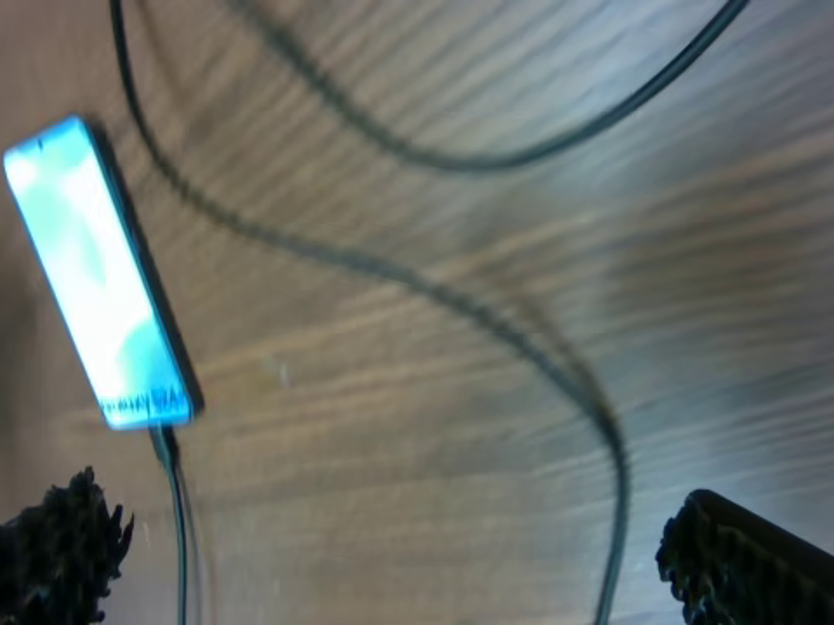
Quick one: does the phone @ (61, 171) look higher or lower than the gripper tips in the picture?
higher
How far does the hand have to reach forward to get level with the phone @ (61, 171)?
8in
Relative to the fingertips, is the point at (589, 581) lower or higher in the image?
lower
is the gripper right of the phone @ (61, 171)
yes
